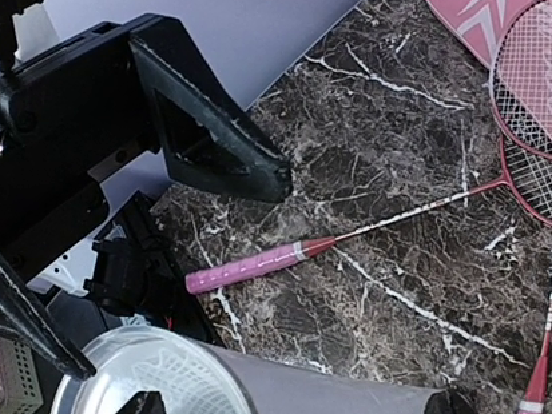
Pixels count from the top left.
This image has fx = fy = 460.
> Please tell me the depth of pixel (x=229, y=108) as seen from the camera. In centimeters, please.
Roughly 13.7 centimeters.
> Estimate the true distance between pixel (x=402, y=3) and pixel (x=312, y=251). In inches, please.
Roughly 16.1 inches.
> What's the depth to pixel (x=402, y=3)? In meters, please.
Roughly 0.638 meters.
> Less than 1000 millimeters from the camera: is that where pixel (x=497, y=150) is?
Yes.
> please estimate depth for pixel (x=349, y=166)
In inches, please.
Roughly 22.5 inches.
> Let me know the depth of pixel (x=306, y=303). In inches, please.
Roughly 20.7 inches.
